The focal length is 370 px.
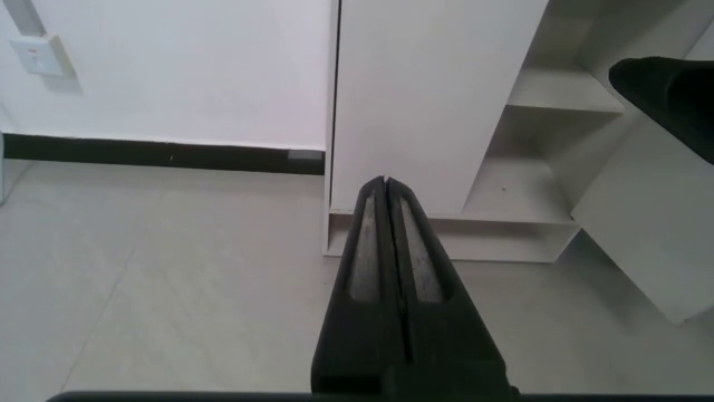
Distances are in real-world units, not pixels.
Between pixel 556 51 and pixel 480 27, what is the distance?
12.92 inches

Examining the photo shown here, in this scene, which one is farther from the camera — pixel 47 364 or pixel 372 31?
pixel 47 364

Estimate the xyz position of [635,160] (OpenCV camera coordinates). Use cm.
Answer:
(38.9, -6.2, 49.1)

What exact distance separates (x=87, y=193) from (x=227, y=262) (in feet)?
1.117

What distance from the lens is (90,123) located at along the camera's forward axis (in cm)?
71.8

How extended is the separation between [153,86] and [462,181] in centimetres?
58.6

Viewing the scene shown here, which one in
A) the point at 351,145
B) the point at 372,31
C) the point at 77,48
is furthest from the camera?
the point at 77,48

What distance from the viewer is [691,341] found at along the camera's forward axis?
0.624 m

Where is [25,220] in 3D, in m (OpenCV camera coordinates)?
(-0.610, 0.029, 0.664)

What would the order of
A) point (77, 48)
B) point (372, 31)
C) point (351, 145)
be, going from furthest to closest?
1. point (77, 48)
2. point (351, 145)
3. point (372, 31)

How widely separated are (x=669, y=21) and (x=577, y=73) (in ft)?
0.464

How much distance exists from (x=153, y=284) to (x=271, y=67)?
0.430 metres

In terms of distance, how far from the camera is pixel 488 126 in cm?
48.2

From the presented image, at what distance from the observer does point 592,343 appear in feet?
1.987

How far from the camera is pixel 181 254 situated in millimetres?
646

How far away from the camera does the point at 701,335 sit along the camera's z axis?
635mm

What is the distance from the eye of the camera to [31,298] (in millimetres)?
565

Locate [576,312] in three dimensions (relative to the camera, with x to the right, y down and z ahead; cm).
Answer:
(40.3, 19.4, 64.6)

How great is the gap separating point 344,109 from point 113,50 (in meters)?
0.473

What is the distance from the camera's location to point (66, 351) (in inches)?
20.30

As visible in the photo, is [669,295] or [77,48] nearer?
[669,295]

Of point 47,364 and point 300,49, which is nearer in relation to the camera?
point 47,364

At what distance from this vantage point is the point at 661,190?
0.462 metres
